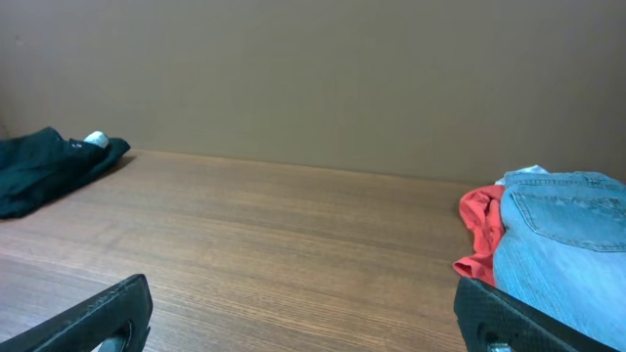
How far is the denim at (559, 258) from the end effector fingertips (millimeters)?
354 millimetres
Determine whether the red garment at (479, 206) is within 200 millimetres of the end-effector fingertips. Yes or no?
no
